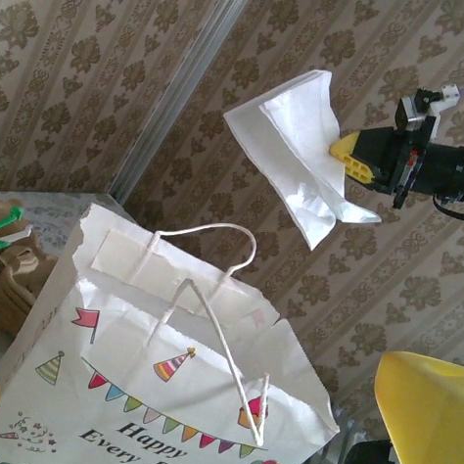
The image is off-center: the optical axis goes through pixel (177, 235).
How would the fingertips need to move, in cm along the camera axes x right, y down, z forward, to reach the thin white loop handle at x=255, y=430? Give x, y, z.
[5.1, 9.7, 16.1]
